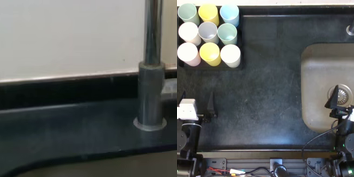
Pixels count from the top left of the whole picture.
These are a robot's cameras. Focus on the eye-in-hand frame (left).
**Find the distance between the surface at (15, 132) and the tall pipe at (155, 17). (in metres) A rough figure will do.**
0.27 metres

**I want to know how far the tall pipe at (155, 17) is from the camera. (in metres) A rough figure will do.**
0.40 metres

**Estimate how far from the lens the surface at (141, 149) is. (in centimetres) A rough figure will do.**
41 centimetres

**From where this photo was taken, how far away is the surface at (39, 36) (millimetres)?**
519 millimetres

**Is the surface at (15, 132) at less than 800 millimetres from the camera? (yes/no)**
Yes

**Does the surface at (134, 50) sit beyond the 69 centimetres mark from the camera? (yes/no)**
No

